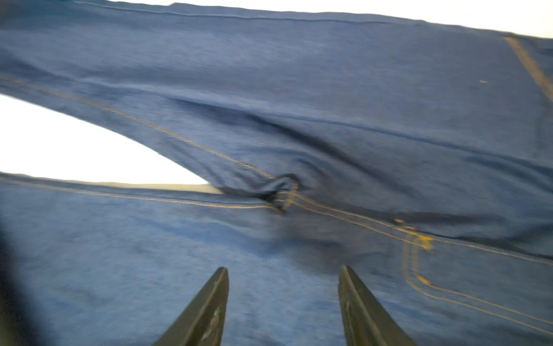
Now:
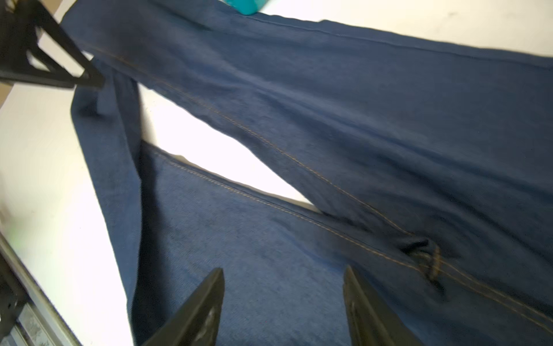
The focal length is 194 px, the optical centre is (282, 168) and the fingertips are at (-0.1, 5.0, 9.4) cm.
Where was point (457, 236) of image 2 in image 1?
[311, 171]
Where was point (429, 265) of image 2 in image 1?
[285, 199]
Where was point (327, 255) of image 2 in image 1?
[198, 228]
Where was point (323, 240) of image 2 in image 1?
[192, 215]
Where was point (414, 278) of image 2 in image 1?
[261, 214]
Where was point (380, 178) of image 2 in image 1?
[245, 135]
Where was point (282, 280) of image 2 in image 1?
[162, 268]
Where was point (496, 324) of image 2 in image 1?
[322, 233]
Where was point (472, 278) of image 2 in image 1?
[316, 203]
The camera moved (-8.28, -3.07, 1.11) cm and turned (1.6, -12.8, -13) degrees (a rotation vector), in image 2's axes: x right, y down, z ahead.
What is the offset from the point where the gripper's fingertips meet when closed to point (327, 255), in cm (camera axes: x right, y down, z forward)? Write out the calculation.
Match in image 1: (198, 228)
Lens distortion: small
With the camera's turn undone = (198, 228) rotated by (-1.6, 12.8, 13) degrees = (234, 215)
Parallax in x = 234 - 327 = -93 px
Pixels from centre = 234 - 282 = -48 px
Depth = (focal length * move right - pixels from centre * move ahead) / parallax = (194 * (-8.28) - (-48) * 1.11) / (-93) = (-1606.32 - (-53.28)) / (-93) = -1553.04 / (-93) = 16.7 cm
Right of the camera ~ 3.8 cm
Down from the camera ~ 7.1 cm
Offset = (right, down, depth) - fingertips = (3.8, 7.1, 16.7) - (-0.1, 5.0, 9.4) = (3.9, 2.1, 7.3) cm
Between the fingers? no
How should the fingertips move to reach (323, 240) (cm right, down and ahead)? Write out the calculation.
Match in image 1: (192, 215)
Lens distortion: small
With the camera's turn undone = (192, 215) rotated by (-1.6, 12.8, 13) degrees = (232, 202)
Parallax in x = 232 - 323 = -91 px
Pixels from centre = 232 - 282 = -50 px
Depth = (focal length * move right - pixels from centre * move ahead) / parallax = (194 * (-8.28) - (-50) * 1.11) / (-91) = (-1606.32 - (-55.5)) / (-91) = -1550.82 / (-91) = 17.0 cm
Right of the camera ~ 3.6 cm
Down from the camera ~ 5.9 cm
Offset = (right, down, depth) - fingertips = (3.6, 5.9, 17.0) - (-0.1, 5.0, 9.4) = (3.7, 0.9, 7.6) cm
Between the fingers? no
